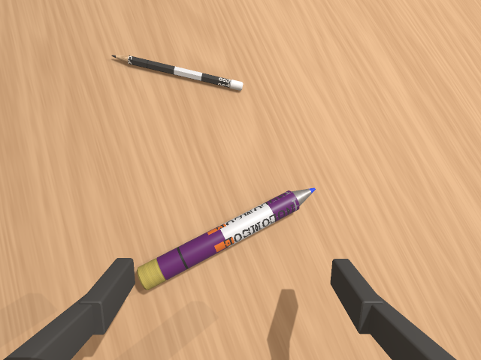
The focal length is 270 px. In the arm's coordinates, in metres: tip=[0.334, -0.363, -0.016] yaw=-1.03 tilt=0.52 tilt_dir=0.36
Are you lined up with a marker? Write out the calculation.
Marker: pixel (219, 238)
Spot straight below the gripper: (226, 268)
Gap right in the picture: about -0.006 m
Gap up in the picture: about 0.019 m
Picture right, in the arm's axes = (cos(yaw), sin(yaw)) = (cos(-1.03), sin(-1.03)) = (0.515, -0.857)
Picture up, in the arm's axes = (-sin(yaw), cos(yaw)) = (0.857, 0.515)
Move = gap right * picture right + gap up * picture up = -0.006 * (0.515, -0.857) + 0.019 * (0.857, 0.515) = (0.013, 0.015) m
New position = tip + move = (0.334, -0.363) + (0.013, 0.015) = (0.347, -0.348) m
Distance to move = sqrt(0.013^2 + 0.015^2) = 0.01985 m
Lined up (within 0.02 m)? 0.01985 < 0.02, so yes
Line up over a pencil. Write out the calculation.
Pencil: pixel (180, 72)
Spot straight below the gripper: (226, 268)
Gap right in the picture: about -0.042 m
Gap up in the picture: about 0.152 m
Picture right, in the arm's axes = (cos(yaw), sin(yaw)) = (cos(-1.03), sin(-1.03)) = (0.515, -0.857)
Picture up, in the arm's axes = (-sin(yaw), cos(yaw)) = (0.857, 0.515)
Move = gap right * picture right + gap up * picture up = -0.042 * (0.515, -0.857) + 0.152 * (0.857, 0.515) = (0.109, 0.114) m
New position = tip + move = (0.334, -0.363) + (0.109, 0.114) = (0.443, -0.249) m
Distance to move = sqrt(0.109^2 + 0.114^2) = 0.158 m
Lined up to begin with (within 0.02 m)? 0.158 >= 0.02, so no
